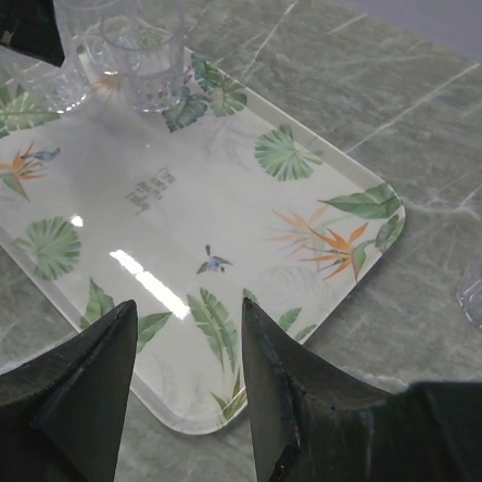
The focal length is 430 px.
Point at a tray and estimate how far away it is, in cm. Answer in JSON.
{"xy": [184, 211], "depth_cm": 42.7}
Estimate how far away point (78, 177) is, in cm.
45.2
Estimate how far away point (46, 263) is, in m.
0.415
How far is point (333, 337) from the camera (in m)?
0.376
